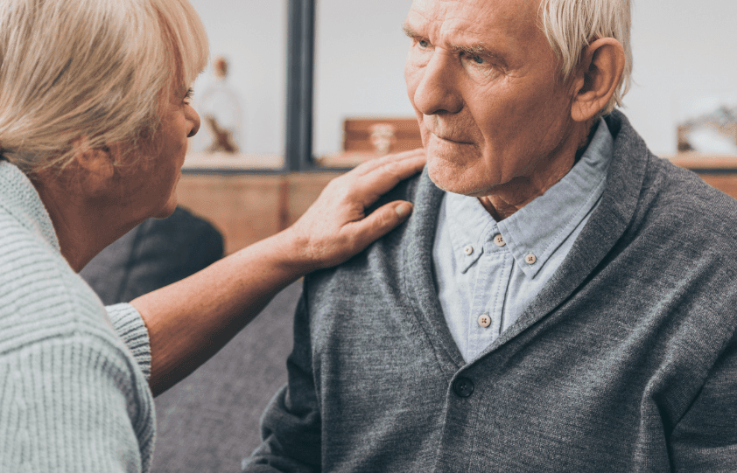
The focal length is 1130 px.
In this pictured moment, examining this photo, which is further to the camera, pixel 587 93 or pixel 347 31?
pixel 347 31

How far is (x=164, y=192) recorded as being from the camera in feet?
3.52

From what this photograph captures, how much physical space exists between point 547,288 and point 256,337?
2.58 feet

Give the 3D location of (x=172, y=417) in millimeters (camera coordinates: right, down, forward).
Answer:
(-324, 300, 1841)

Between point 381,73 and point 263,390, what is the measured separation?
1.15 metres

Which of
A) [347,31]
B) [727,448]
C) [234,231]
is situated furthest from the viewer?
[347,31]

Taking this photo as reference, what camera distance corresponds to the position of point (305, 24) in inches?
85.2

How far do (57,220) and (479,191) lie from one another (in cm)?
47

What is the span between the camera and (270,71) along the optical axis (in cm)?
288

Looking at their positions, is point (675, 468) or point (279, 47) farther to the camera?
point (279, 47)

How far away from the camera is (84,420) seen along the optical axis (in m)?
0.81

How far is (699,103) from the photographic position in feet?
6.85

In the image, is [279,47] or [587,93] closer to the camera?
[587,93]

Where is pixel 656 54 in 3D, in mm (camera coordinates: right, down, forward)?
(607, -385, 2447)

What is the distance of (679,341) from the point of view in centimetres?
113

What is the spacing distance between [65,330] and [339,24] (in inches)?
80.6

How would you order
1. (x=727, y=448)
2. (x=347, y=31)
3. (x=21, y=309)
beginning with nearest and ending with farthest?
(x=21, y=309)
(x=727, y=448)
(x=347, y=31)

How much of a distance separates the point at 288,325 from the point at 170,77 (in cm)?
92

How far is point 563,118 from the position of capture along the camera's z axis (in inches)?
49.7

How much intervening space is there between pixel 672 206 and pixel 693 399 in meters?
0.21

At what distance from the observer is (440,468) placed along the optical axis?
3.95ft

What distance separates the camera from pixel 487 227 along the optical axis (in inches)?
50.9

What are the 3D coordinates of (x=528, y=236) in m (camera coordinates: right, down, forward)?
(0.18, 0.00, 1.27)
